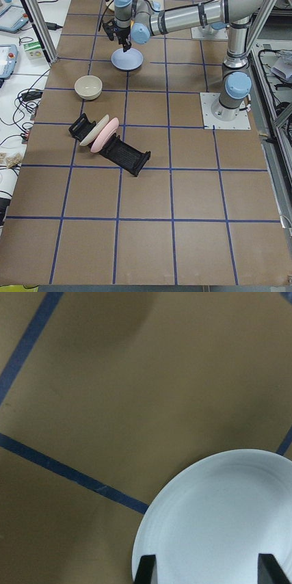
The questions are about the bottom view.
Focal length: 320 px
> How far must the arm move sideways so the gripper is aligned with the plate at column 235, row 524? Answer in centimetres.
right by 4.5 cm
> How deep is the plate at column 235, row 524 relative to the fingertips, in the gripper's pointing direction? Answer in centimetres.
18.0 cm
